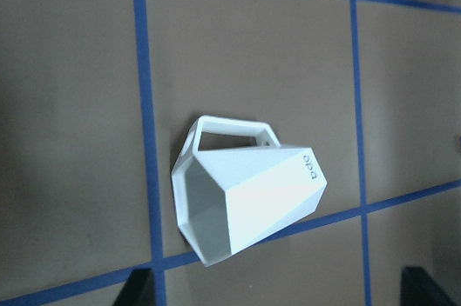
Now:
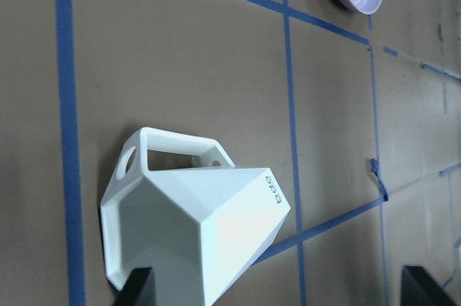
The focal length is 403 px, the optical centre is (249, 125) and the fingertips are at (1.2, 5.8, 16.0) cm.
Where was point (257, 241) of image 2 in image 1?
[286, 208]
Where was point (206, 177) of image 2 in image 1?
[244, 156]
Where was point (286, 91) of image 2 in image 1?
[351, 73]
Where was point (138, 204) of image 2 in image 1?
[196, 175]
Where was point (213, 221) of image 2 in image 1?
[239, 190]
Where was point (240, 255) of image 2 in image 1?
[267, 218]
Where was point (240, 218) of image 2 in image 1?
[268, 189]
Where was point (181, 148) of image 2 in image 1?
[236, 131]
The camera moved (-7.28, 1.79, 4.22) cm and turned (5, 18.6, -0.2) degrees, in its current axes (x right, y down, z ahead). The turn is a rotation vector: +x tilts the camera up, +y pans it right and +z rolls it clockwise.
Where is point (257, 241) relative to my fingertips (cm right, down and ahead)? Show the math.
Match in image 1: (286, 208)
Lens distortion: small
With the camera's turn undone = (286, 208) rotated by (-5, -18.6, 0.2) degrees = (152, 248)
Parallax in x = 152 - 257 = -105 px
Pixels from centre = 152 - 249 = -97 px
Depth = (focal length * move right - pixels from centre * move ahead) / parallax = (403 * (-7.28) - (-97) * 4.22) / (-105) = (-2933.84 - (-409.34)) / (-105) = -2524.5 / (-105) = 24.0 cm
Right of the camera = (x - centre x) * depth / focal length = (257 - 249) * 24.0 / 403 = 0.5 cm
Down from the camera = (y - centre y) * depth / focal length = (241 - 125) * 24.0 / 403 = 6.9 cm
Offset = (right, down, depth) - fingertips = (0.5, 6.9, 24.0) - (1.2, 5.8, 16.0) = (-0.7, 1.1, 8.0) cm
Between the fingers? no
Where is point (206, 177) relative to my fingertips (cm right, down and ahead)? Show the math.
Match in image 1: (244, 156)
Lens distortion: small
With the camera's turn undone = (244, 156) rotated by (-5, -18.6, 0.2) degrees = (107, 195)
Parallax in x = 107 - 206 = -99 px
Pixels from centre = 107 - 249 = -142 px
Depth = (focal length * move right - pixels from centre * move ahead) / parallax = (403 * (-7.28) - (-142) * 4.22) / (-99) = (-2933.84 - (-599.24)) / (-99) = -2334.6 / (-99) = 23.6 cm
Right of the camera = (x - centre x) * depth / focal length = (206 - 249) * 23.6 / 403 = -2.5 cm
Down from the camera = (y - centre y) * depth / focal length = (177 - 125) * 23.6 / 403 = 3.0 cm
Offset = (right, down, depth) - fingertips = (-2.5, 3.0, 23.6) - (1.2, 5.8, 16.0) = (-3.7, -2.8, 7.6) cm
Between the fingers? no
